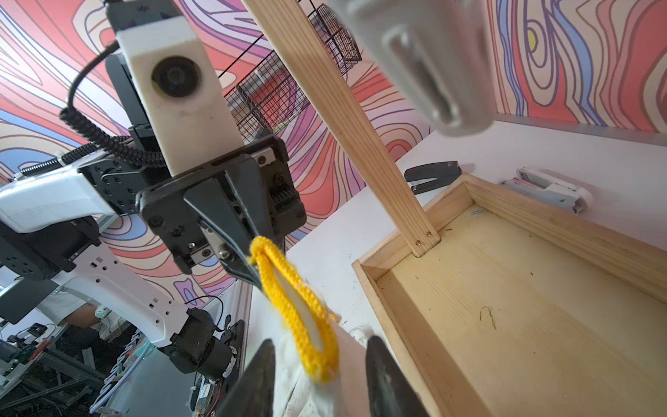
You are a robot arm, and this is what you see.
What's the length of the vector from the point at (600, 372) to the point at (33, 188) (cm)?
Approximately 58.7 centimetres.
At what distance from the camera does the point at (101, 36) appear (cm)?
53.2 centimetres.
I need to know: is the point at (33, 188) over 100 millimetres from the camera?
Yes
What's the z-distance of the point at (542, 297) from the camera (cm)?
It's 29.6 centimetres away.
